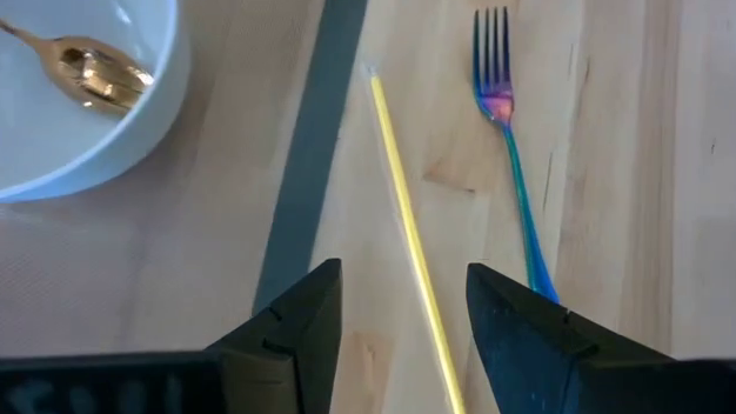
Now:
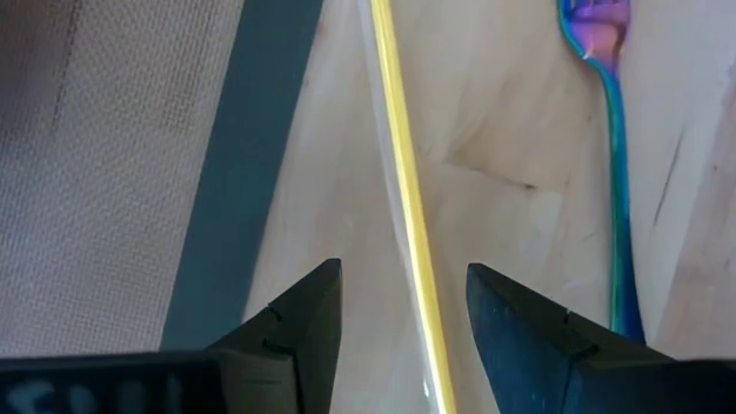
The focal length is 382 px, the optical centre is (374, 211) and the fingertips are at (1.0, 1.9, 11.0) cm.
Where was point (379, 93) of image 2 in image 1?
[381, 142]
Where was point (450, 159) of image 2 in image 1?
[425, 177]
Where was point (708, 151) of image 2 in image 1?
[565, 167]
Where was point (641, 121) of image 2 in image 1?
[528, 154]
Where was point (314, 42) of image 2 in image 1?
[343, 117]
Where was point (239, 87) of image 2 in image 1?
[300, 143]
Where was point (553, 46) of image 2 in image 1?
[474, 113]
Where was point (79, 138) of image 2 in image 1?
[204, 180]
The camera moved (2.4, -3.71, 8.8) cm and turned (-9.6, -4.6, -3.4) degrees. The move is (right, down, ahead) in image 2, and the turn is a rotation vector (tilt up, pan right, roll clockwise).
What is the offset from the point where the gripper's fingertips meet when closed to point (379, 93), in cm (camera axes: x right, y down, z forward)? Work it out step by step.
Match in image 1: (381, 142)
Lens distortion: small
Corrected for the turn = (381, 142) rotated by (9.6, 4.6, 3.4) degrees = (419, 74)
Parallax in x = 419 - 379 = 40 px
Pixels from centre = 419 - 374 = 45 px
Depth = (focal length * move right - pixels from centre * move ahead) / parallax = (382 * 2.4 - 45 * 8.8) / 40 = (916.8 - 396) / 40 = 520.8 / 40 = 13.0 cm
Right of the camera = (x - centre x) * depth / focal length = (379 - 374) * 13.0 / 382 = 0.2 cm
Down from the camera = (y - centre y) * depth / focal length = (93 - 211) * 13.0 / 382 = -4.0 cm
Offset = (right, down, depth) - fingertips = (0.2, -4.0, 13.0) - (1.0, 1.9, 11.0) = (-0.8, -5.9, 2.0) cm
Would closing now pinch that exact spot? no
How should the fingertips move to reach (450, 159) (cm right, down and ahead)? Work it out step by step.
Match in image 1: (425, 177)
Lens distortion: small
Corrected for the turn = (425, 177) rotated by (9.6, 4.6, 3.4) degrees = (463, 114)
Parallax in y = 114 - 159 = -45 px
Pixels from centre = 114 - 211 = -97 px
Depth = (focal length * move down - pixels from centre * move ahead) / parallax = (382 * (-3.71) - (-97) * 8.8) / (-45) = (-1417.22 - (-853.6)) / (-45) = -563.62 / (-45) = 12.5 cm
Right of the camera = (x - centre x) * depth / focal length = (450 - 374) * 12.5 / 382 = 2.5 cm
Down from the camera = (y - centre y) * depth / focal length = (159 - 211) * 12.5 / 382 = -1.7 cm
Offset = (right, down, depth) - fingertips = (2.5, -1.7, 12.5) - (1.0, 1.9, 11.0) = (1.5, -3.6, 1.5) cm
Would closing now pinch that exact spot? no
